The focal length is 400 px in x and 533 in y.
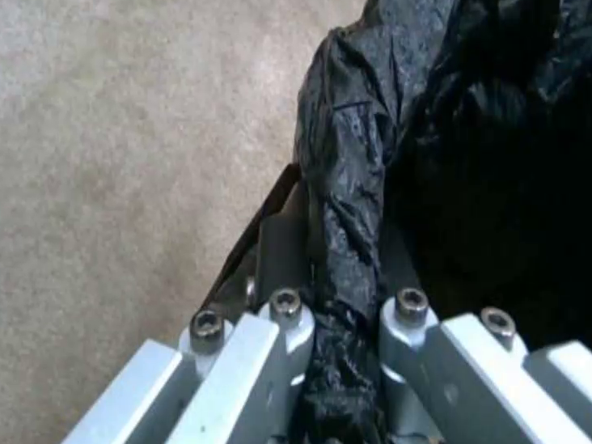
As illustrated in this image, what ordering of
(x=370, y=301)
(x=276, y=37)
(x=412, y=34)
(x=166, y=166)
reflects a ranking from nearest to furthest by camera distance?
1. (x=370, y=301)
2. (x=412, y=34)
3. (x=166, y=166)
4. (x=276, y=37)

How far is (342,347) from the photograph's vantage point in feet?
0.296

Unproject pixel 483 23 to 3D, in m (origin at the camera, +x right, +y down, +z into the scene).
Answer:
(0.075, -0.059, 0.157)

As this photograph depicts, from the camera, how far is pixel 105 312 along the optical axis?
13.96 inches

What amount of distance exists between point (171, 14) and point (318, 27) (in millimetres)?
325

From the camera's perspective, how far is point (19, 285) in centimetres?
32.4

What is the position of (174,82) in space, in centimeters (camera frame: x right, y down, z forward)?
(-15.9, -13.8, 51.1)

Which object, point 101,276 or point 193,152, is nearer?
point 101,276

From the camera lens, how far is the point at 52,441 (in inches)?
11.70

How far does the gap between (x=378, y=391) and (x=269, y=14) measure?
692 mm

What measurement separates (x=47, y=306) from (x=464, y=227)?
0.327 m

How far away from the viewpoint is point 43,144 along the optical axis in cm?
38.2

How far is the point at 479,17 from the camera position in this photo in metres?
0.156

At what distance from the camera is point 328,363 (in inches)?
3.55

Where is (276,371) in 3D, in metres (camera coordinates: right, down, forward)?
(-0.004, 0.023, 0.081)

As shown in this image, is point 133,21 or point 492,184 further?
point 133,21

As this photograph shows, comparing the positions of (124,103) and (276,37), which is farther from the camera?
(276,37)

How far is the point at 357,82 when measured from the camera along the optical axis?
0.116 metres

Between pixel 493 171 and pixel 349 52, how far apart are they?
11.2 centimetres

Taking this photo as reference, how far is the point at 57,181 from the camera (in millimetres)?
376

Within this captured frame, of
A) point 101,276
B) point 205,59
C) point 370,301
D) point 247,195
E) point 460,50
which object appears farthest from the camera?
point 205,59

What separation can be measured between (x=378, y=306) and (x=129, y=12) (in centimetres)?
53.5

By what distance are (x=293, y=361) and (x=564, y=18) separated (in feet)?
0.516
